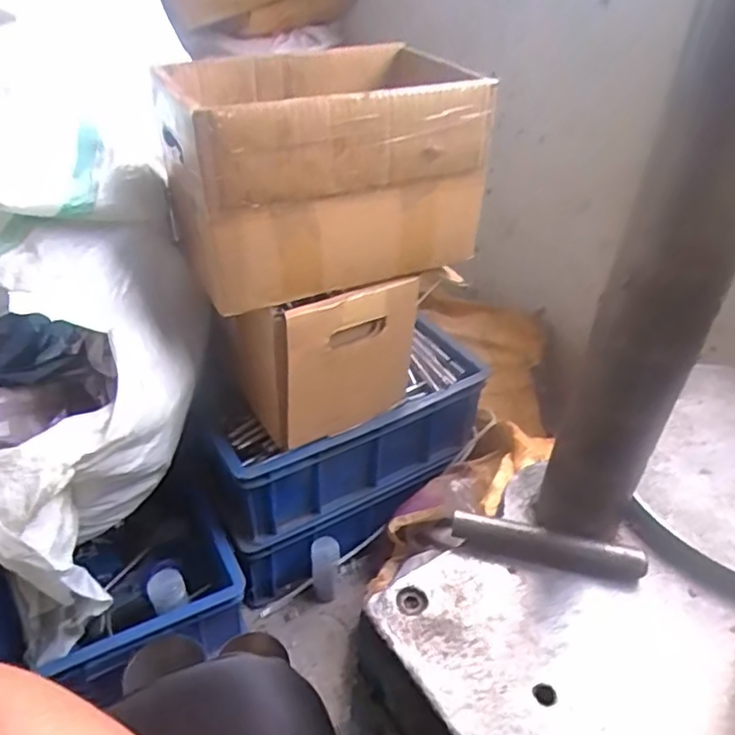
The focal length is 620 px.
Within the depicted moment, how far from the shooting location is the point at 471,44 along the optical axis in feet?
3.495

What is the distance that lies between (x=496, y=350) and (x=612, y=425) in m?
0.645

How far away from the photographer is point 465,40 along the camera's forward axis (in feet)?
3.499

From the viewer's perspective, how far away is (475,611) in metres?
0.429

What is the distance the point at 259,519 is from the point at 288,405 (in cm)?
19.1

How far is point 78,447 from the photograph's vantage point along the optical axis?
0.525 metres

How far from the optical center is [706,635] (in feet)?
1.386

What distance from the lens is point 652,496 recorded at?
488 millimetres

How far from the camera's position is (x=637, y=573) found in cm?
44.4

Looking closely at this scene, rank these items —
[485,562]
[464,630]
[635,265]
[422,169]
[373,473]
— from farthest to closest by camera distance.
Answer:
[373,473] > [422,169] > [485,562] > [464,630] > [635,265]

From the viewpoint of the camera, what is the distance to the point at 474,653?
40.6cm

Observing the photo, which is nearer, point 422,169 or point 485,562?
point 485,562

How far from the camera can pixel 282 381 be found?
2.258 ft

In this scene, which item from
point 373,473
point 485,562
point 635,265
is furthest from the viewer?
point 373,473

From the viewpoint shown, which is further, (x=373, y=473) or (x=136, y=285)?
(x=373, y=473)

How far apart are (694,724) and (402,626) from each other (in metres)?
0.186

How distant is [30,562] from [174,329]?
265 mm

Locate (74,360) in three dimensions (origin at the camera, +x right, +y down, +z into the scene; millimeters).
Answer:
(-292, -7, 615)

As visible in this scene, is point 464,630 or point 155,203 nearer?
point 464,630

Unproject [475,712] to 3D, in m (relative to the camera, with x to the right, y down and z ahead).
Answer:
(0.066, 0.211, 0.377)

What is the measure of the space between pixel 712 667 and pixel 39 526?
54.0 cm

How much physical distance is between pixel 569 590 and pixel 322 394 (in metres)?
0.366

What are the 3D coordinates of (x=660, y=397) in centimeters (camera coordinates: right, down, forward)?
(18.6, 1.9, 39.1)
